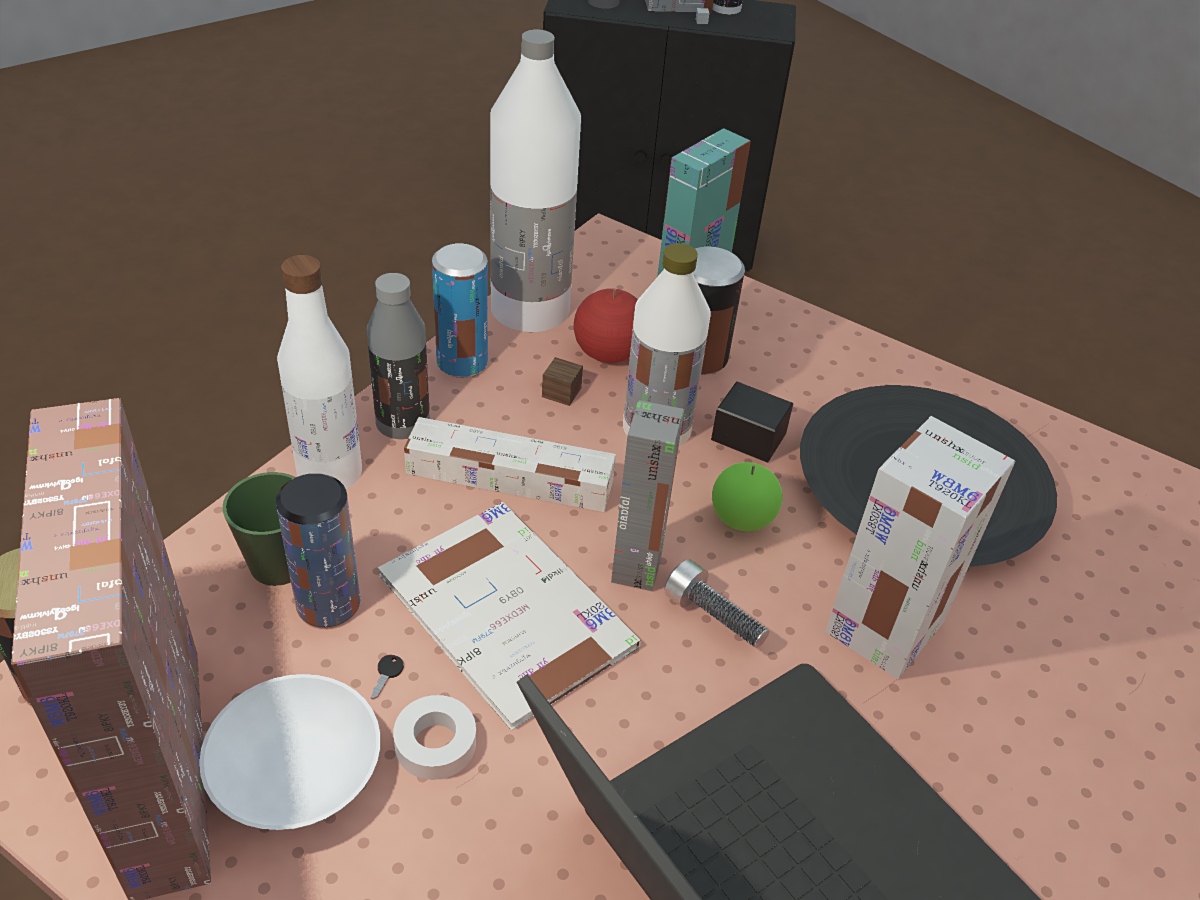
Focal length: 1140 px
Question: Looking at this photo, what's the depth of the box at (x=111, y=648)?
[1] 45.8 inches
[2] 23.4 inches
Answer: 2

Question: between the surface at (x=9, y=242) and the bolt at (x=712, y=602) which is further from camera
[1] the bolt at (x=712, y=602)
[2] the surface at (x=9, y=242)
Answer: 2

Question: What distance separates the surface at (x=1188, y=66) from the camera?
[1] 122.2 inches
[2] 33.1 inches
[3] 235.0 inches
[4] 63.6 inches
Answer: 1

